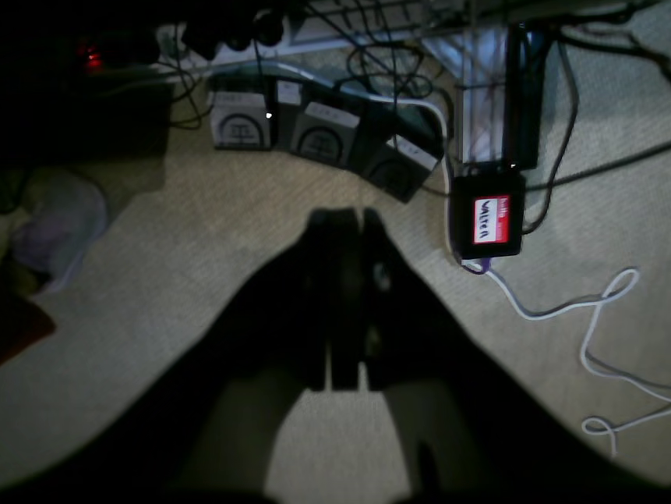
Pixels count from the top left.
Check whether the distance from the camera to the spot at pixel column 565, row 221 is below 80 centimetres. yes
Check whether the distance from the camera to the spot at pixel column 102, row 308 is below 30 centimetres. no
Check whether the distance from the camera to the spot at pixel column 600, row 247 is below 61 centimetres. yes
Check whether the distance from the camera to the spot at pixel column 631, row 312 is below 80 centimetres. yes
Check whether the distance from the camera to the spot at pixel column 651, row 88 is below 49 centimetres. yes
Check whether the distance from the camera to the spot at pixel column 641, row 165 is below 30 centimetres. no
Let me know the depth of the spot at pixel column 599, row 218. Depth: 40.2 centimetres.
